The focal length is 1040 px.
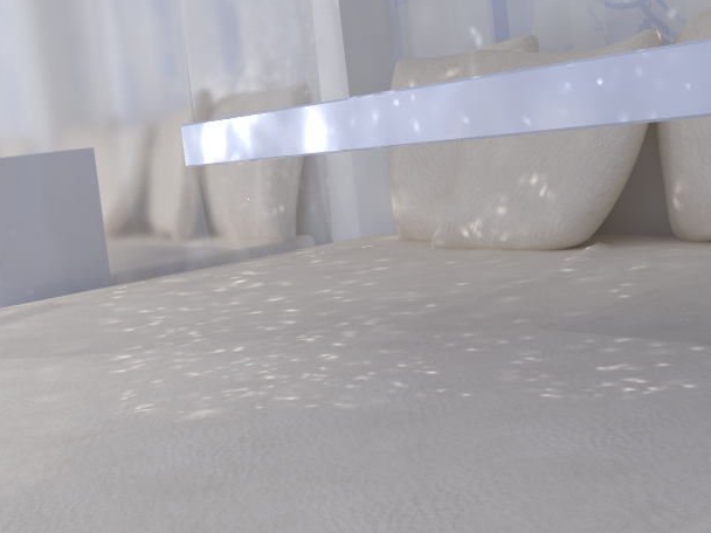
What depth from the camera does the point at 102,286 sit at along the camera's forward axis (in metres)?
2.67

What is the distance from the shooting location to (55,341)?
181cm

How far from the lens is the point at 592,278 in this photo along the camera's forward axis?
6.01ft

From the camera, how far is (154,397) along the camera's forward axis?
1269 mm

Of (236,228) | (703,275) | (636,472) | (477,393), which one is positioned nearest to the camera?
(636,472)

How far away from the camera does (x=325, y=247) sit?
288 centimetres

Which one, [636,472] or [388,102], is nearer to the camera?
[636,472]

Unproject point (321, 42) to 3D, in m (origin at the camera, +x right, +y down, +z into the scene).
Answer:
(-0.11, -0.69, 3.17)

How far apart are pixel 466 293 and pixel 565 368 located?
580 millimetres

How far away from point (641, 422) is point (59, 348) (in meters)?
1.05

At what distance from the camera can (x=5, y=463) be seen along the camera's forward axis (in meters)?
1.06

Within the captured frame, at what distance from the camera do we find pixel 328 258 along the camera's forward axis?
8.37ft

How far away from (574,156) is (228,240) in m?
1.06

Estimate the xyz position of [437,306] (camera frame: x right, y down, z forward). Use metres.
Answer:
(0.13, 0.07, 1.74)

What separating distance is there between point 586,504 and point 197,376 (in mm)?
654

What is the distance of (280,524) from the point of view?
32.8 inches

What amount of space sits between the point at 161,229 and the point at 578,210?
115cm

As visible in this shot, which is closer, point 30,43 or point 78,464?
point 78,464

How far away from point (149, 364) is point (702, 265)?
3.11 ft

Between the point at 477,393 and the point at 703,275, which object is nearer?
the point at 477,393

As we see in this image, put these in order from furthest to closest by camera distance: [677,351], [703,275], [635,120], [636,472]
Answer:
[703,275] > [677,351] > [635,120] > [636,472]

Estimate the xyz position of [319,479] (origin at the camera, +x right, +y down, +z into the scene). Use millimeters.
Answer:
(-32, 188, 928)

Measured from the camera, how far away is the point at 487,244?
2413 millimetres
